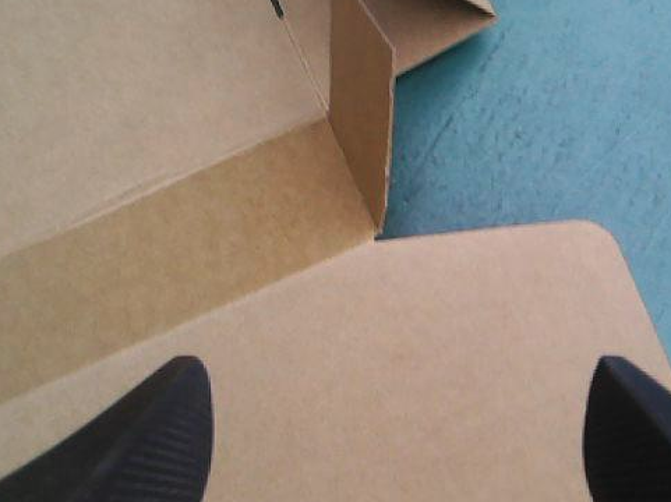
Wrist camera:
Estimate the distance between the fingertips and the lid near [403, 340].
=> Approximately 231 mm
